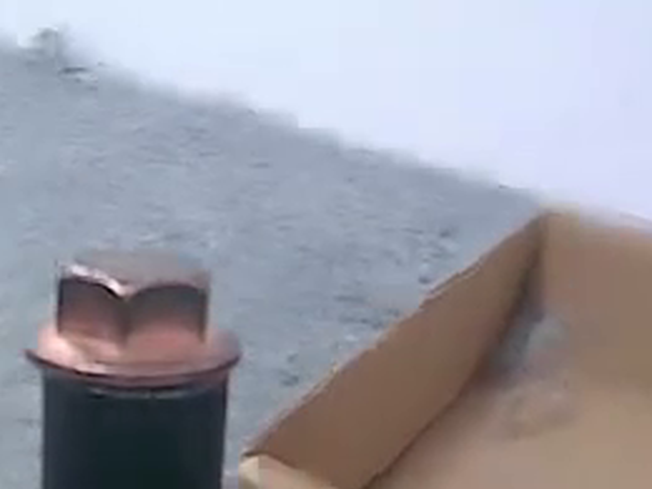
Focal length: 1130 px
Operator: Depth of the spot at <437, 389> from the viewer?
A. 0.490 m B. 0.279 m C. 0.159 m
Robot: B
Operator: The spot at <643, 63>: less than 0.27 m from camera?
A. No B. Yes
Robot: A
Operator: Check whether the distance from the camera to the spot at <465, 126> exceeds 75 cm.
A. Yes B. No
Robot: B
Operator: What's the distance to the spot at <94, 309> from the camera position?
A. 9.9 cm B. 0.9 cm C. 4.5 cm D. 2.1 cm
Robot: A
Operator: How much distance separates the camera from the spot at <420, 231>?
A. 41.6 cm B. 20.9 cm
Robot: A
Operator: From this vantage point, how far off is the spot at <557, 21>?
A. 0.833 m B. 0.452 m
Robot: B
